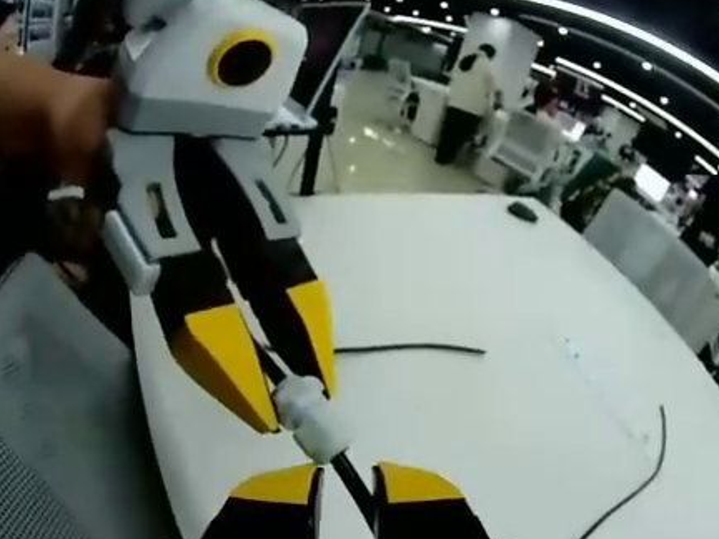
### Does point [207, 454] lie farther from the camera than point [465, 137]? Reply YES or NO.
NO

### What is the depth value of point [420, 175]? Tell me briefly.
Point [420, 175] sits 3.28 m from the camera.

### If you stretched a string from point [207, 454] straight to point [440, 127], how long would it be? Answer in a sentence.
Measured in 3D, the distance from point [207, 454] to point [440, 127] is 4.15 m.

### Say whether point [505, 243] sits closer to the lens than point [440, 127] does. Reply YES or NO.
YES

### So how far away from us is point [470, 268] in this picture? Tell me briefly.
Judging by eye, point [470, 268] is 0.62 m from the camera.

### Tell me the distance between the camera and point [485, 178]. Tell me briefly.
The range from the camera to point [485, 178] is 3.42 m.

